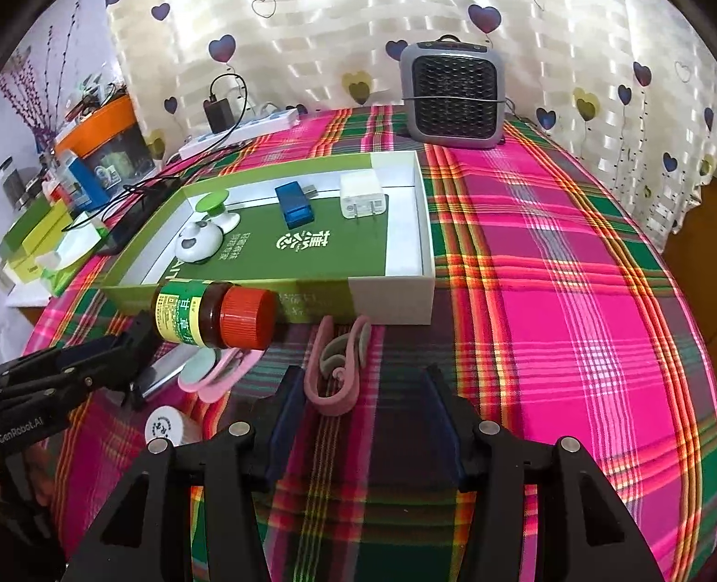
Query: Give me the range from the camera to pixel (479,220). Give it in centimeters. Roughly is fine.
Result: Approximately 20 centimeters.
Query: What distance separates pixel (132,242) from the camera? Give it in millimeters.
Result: Approximately 189 millimeters.
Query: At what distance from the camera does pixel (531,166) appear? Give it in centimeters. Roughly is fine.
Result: Approximately 26 centimeters.
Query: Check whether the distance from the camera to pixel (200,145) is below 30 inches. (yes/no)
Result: Yes.
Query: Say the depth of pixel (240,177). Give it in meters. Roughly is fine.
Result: Approximately 0.24 meters.
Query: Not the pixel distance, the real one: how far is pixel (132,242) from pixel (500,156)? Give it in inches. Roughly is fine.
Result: Approximately 15 inches.
